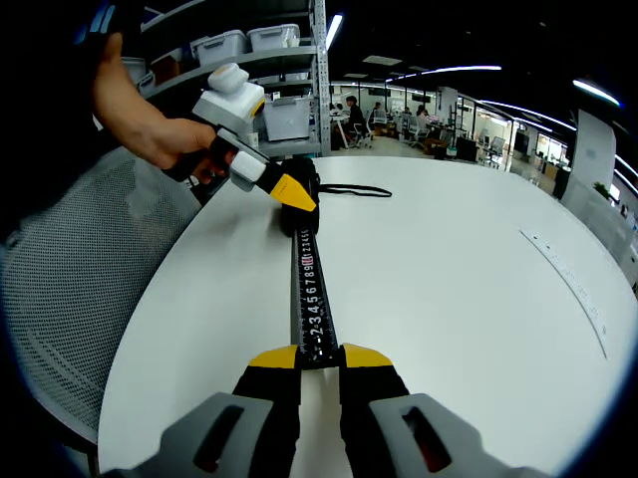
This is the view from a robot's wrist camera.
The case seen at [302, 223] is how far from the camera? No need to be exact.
10 inches
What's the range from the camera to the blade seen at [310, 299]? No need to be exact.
6 inches
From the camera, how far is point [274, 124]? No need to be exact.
42 inches
